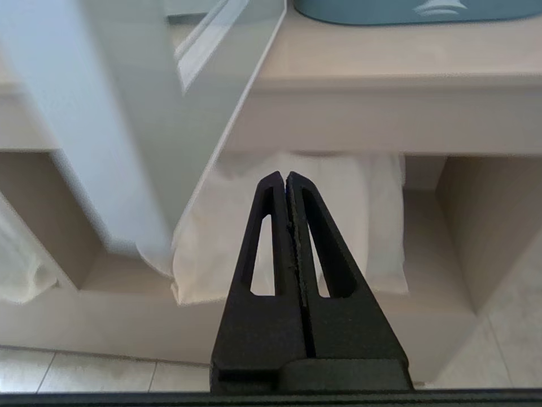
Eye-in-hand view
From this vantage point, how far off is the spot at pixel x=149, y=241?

That's 0.192 metres.

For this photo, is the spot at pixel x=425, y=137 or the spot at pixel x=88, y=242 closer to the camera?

The spot at pixel x=425, y=137 is nearer.

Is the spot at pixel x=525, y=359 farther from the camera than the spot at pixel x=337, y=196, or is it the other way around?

My answer is the spot at pixel x=525, y=359.

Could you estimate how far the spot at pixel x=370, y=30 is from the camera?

Roughly 0.447 metres.

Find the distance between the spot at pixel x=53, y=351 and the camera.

The depth is 1.076 metres.

